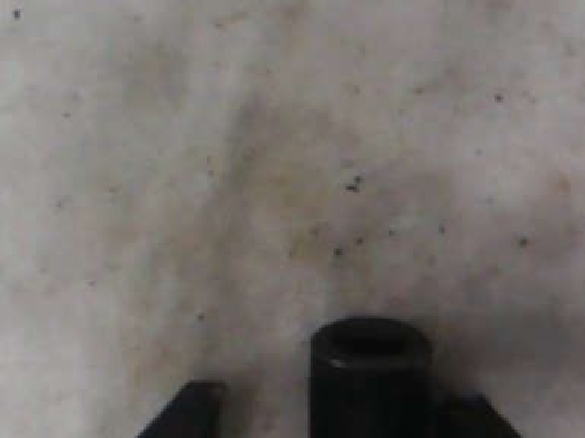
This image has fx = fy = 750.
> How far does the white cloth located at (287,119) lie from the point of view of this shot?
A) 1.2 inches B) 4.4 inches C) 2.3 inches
B
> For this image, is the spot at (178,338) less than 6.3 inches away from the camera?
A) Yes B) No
A
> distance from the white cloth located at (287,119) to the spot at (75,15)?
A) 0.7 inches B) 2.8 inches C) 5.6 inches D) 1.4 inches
D
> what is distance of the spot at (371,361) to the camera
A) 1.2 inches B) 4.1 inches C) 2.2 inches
B
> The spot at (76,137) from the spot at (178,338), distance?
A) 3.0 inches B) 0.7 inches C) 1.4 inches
C
